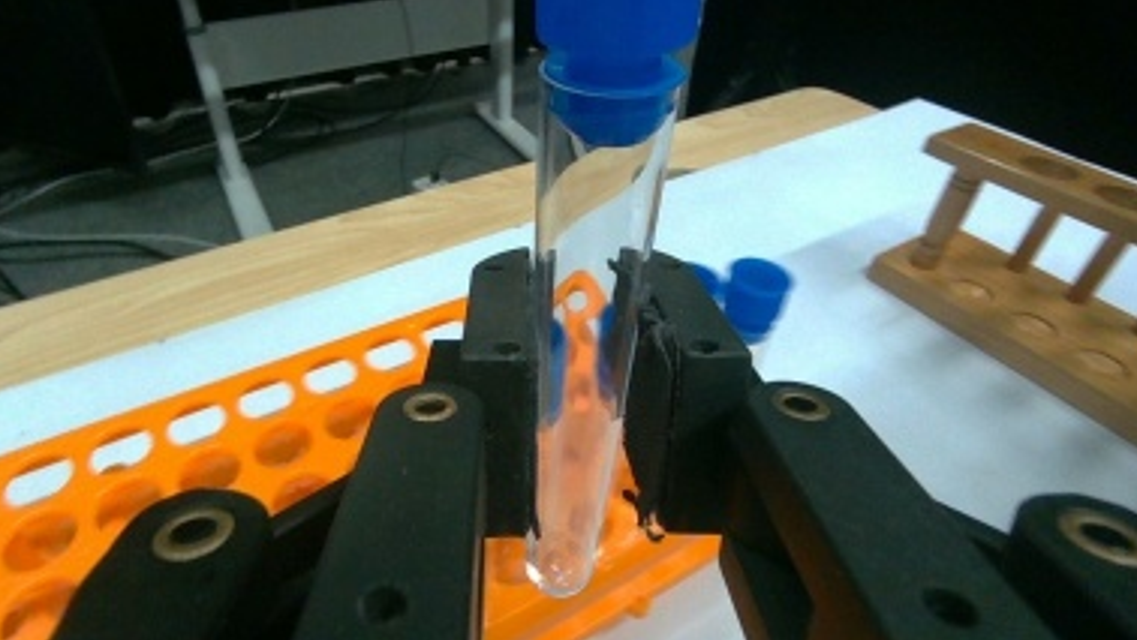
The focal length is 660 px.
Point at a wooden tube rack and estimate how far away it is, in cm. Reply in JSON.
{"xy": [1075, 344], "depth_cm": 29.6}
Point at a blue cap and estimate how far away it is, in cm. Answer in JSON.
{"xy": [759, 283], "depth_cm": 16.5}
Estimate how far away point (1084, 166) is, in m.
0.28
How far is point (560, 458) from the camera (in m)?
0.09
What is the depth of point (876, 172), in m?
0.45
